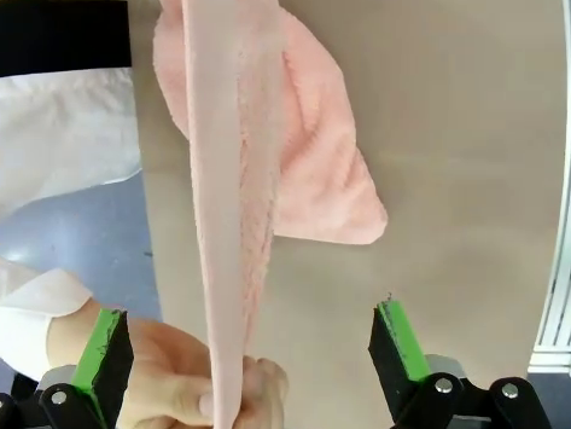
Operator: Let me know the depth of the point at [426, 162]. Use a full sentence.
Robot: The point at [426, 162] lies at roughly 517 mm from the camera.
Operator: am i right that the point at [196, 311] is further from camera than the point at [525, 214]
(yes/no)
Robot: yes
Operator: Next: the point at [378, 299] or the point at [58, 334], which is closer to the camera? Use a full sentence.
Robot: Between the point at [378, 299] and the point at [58, 334], the one closer to the camera is the point at [58, 334].
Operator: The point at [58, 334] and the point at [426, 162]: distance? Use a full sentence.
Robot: Taking depth into account, the point at [58, 334] and the point at [426, 162] are 439 mm apart.
